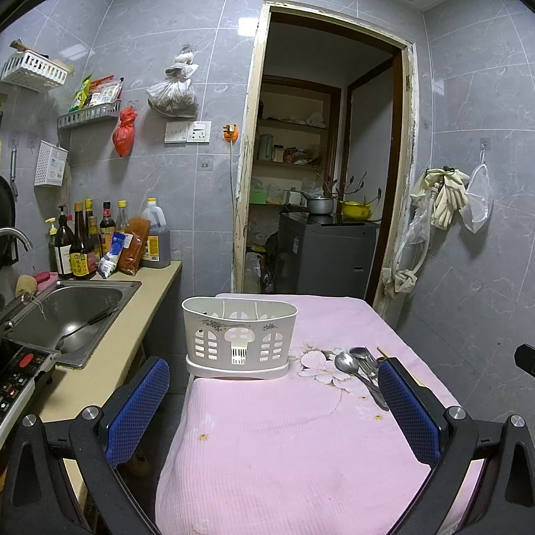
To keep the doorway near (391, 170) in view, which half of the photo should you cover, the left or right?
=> left
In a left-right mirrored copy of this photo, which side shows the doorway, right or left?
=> left
